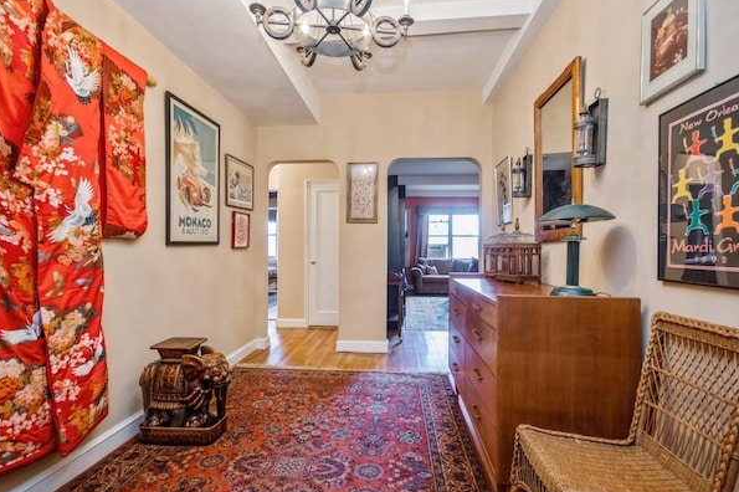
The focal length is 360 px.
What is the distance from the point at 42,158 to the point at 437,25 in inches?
97.6

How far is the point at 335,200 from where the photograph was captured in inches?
208

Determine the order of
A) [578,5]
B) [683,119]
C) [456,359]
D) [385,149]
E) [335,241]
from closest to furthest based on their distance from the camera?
[683,119] → [578,5] → [456,359] → [385,149] → [335,241]

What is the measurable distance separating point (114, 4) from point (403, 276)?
3.90 m

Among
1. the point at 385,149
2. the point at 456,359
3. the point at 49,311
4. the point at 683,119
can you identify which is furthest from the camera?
the point at 385,149

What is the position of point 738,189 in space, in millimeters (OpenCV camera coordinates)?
(1066, -162, 1062)

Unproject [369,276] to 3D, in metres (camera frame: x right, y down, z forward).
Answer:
(0.00, 0.34, 3.97)

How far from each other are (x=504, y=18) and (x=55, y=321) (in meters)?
3.12

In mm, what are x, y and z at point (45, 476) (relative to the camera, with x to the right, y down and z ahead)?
(-1472, 1047, 1586)

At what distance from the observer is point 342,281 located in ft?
13.1

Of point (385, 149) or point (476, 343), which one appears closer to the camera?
point (476, 343)

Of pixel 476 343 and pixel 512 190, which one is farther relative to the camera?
pixel 512 190

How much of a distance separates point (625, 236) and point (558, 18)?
1.52m

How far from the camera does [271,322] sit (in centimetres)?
554

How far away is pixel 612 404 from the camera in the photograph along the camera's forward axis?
1.44m

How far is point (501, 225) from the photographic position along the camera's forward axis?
3395 millimetres

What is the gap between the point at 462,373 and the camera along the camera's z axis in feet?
7.57

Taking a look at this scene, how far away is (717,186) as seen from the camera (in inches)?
44.5

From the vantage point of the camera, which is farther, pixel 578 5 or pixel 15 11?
pixel 578 5

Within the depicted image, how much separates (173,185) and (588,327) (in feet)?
8.59

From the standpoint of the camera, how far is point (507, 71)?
123 inches

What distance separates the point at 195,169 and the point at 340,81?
1727mm

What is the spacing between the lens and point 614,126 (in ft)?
5.52
